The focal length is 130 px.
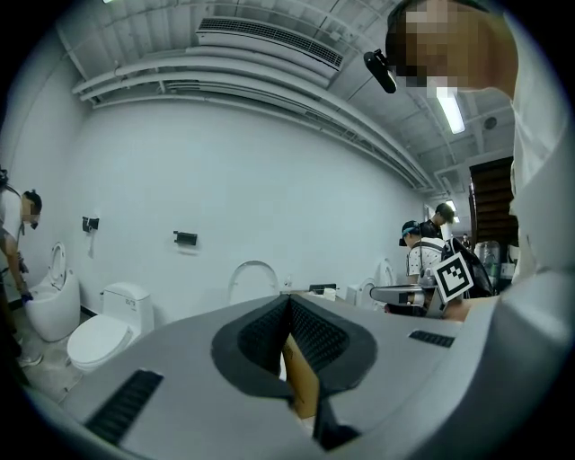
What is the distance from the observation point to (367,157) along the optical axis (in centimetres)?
176.3

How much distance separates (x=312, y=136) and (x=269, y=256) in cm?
147.1

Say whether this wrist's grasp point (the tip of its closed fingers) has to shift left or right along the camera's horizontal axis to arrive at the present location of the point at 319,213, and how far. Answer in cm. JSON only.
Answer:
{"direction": "right", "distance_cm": 33.7}

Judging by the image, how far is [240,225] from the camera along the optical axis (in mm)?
1131

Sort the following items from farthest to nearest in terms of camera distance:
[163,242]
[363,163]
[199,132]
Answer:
[363,163]
[199,132]
[163,242]

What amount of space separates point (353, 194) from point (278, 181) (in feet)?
3.20

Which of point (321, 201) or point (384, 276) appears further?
point (384, 276)

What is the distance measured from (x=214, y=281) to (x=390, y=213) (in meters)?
2.54

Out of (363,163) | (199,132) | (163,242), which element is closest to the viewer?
(163,242)

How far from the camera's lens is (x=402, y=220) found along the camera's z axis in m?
2.01

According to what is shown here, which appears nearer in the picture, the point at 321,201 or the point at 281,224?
the point at 281,224

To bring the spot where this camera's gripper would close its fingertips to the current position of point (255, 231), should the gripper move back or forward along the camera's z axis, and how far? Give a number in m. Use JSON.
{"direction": "forward", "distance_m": 1.062}

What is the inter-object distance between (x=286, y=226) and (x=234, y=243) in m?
0.49

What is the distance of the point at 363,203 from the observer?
164.1 cm

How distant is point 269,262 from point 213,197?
0.76m

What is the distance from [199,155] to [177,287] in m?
1.18

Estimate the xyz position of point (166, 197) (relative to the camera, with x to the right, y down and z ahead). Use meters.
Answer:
(-1.027, -0.275, 0.924)

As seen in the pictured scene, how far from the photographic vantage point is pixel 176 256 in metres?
0.94

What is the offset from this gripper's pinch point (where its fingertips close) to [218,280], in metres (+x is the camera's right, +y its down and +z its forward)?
(-0.583, 0.386, 0.932)

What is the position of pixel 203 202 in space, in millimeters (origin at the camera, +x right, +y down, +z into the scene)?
(-703, -226, 1036)

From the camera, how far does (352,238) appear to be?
1.53 metres

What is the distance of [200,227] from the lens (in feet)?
3.35

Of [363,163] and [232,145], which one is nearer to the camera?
[232,145]

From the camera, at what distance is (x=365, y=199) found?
166.2cm

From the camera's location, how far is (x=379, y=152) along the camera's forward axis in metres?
1.66

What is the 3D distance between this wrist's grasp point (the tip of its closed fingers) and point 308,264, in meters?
1.26

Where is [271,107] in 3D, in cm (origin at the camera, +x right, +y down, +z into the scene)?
(-16.6, -137.5, 121.9)
